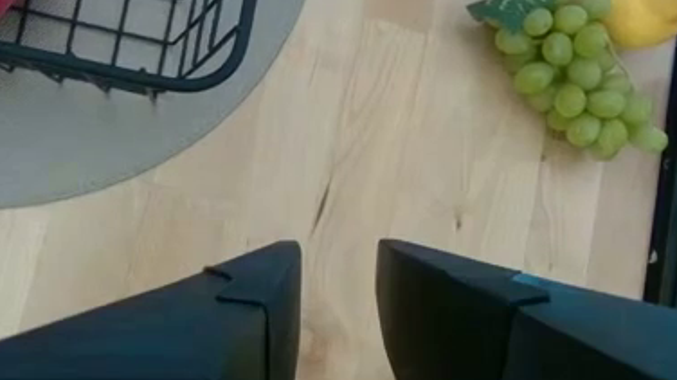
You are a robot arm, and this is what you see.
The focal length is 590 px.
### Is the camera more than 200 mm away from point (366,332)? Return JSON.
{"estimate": true}

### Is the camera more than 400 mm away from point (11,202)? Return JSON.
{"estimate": false}

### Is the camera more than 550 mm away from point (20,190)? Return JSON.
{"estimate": false}

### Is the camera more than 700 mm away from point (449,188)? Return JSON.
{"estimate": false}

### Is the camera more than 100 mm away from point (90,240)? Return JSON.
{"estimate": true}

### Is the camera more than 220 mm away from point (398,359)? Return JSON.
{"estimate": false}

